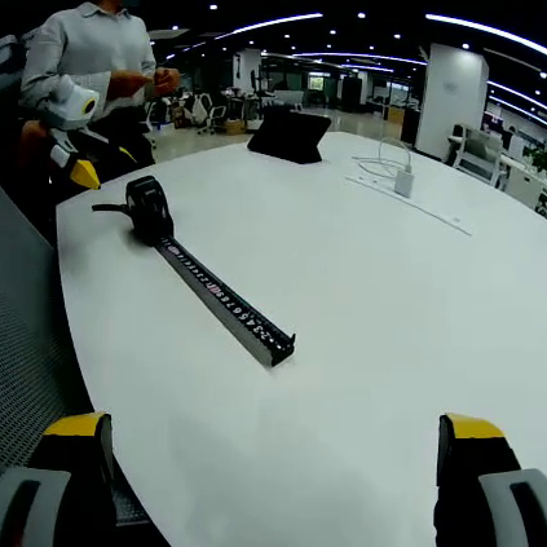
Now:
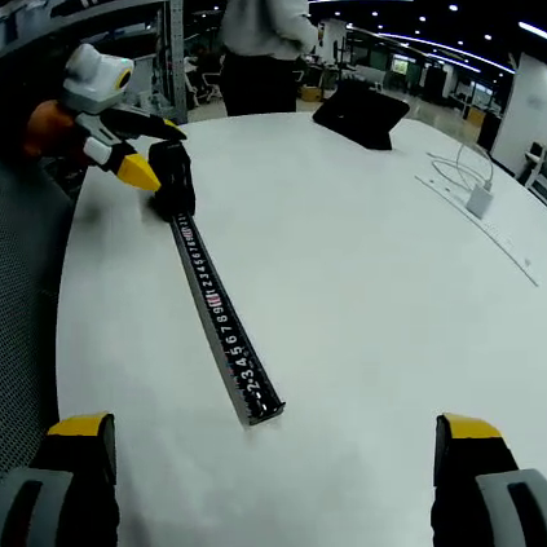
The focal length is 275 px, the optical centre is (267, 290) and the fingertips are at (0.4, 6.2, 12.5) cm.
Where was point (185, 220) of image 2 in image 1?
[168, 241]
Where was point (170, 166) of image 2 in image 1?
[149, 197]
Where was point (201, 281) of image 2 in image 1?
[200, 280]
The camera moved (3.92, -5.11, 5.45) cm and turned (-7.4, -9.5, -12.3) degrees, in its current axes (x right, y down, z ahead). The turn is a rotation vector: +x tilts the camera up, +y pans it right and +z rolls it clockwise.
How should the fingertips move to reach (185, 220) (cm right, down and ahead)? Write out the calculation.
In image 1: (168, 241)
Lens distortion: small
Without the rotation = (168, 241) rotated by (7.4, 9.5, 12.3) degrees = (230, 191)
Disparity in x = 230 - 185 = 45 px
Pixels from centre = 230 - 267 = -37 px
Depth = (focal length · move right - pixels from centre · move ahead) / disparity = (275 · 3.92 - (-37) · 5.45) / 45 = (1078 - (-201.65)) / 45 = 1279.65 / 45 = 28.4 cm
Right of the camera ≈ -9.0 cm
Down from the camera ≈ -7.7 cm
From the fingertips = (right, down, depth) - fingertips = (-9.0, -7.7, 28.4) - (0.4, 6.2, 12.5) = (-9.4, -13.9, 15.9) cm
Between the fingers? no
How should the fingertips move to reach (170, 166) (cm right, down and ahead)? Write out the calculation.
In image 1: (149, 197)
Lens distortion: large, but it has little effect on this depth
Without the rotation = (149, 197) rotated by (7.4, 9.5, 12.3) degrees = (220, 143)
Disparity in x = 220 - 170 = 50 px
Pixels from centre = 220 - 267 = -47 px
Depth = (focal length · move right - pixels from centre · move ahead) / disparity = (275 · 3.92 - (-47) · 5.45) / 50 = (1078 - (-256.15)) / 50 = 1334.15 / 50 = 26.7 cm
Right of the camera ≈ -10.8 cm
Down from the camera ≈ -13.7 cm
From the fingertips = (right, down, depth) - fingertips = (-10.8, -13.7, 26.7) - (0.4, 6.2, 12.5) = (-11.2, -19.9, 14.2) cm
Between the fingers? no
